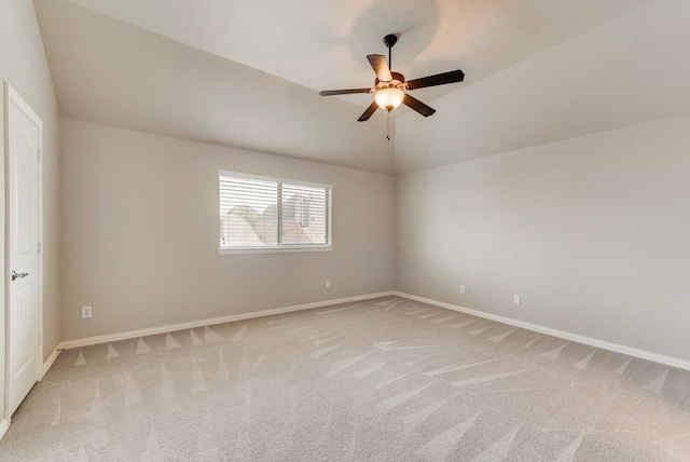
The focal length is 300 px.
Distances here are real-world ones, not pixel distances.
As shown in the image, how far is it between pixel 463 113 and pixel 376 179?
2218 millimetres

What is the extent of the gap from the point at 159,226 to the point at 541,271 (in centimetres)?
510

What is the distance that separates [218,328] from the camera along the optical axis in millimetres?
4105

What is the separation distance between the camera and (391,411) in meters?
2.25

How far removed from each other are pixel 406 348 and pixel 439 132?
3.17 m

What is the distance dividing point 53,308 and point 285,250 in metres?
2.78

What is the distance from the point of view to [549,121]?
374 cm

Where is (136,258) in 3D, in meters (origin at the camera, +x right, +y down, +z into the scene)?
(-2.58, 0.34, 3.77)

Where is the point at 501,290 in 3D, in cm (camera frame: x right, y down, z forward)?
(236, 90, 459)

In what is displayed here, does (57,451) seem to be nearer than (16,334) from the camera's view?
Yes

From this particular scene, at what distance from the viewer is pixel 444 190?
5.42 meters

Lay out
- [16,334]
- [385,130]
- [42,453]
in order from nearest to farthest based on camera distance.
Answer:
[42,453]
[16,334]
[385,130]

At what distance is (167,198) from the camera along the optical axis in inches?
156

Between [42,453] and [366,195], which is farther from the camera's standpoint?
[366,195]

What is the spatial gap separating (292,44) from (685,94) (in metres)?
3.76

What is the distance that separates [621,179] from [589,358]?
2032mm

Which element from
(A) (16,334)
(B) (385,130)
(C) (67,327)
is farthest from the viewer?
(B) (385,130)

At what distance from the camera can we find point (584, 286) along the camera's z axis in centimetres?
375

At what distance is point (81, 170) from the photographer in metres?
3.45

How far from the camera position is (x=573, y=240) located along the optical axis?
3.86 m

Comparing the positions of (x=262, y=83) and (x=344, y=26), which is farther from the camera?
(x=262, y=83)

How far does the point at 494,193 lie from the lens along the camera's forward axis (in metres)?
4.72

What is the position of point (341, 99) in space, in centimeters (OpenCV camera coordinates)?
(-5, -178, 413)
